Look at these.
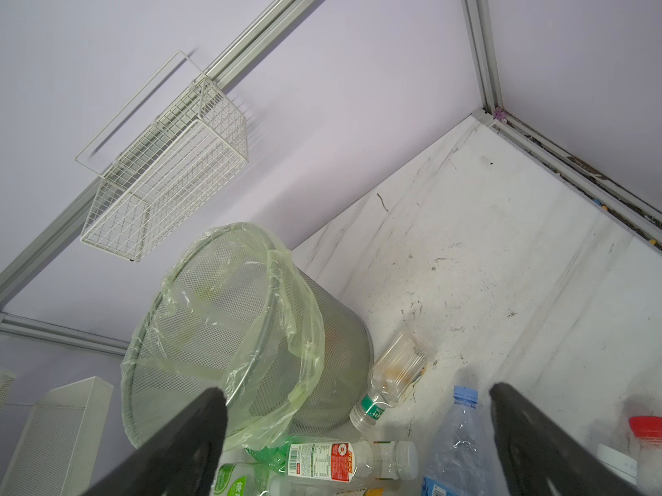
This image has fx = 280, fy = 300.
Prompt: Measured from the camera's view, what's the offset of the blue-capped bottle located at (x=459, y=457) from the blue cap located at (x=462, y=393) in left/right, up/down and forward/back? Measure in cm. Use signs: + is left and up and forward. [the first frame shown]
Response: (+1.1, -6.8, -1.8)

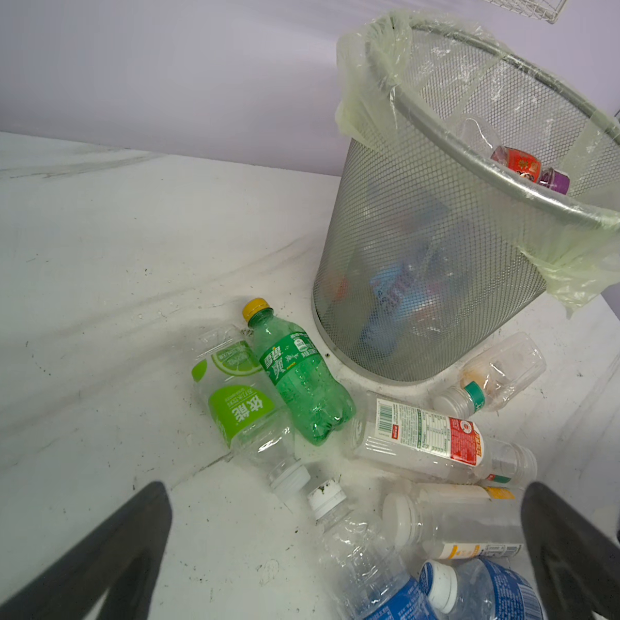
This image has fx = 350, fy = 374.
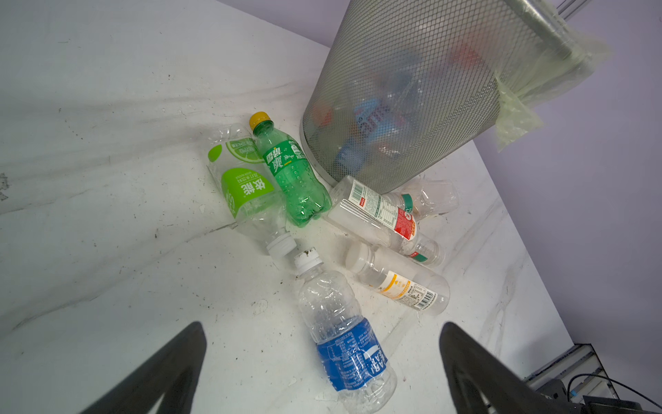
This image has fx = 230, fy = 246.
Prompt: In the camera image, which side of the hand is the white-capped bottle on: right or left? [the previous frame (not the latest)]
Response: right

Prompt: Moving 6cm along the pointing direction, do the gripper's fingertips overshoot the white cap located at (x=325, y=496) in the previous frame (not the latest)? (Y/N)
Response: N

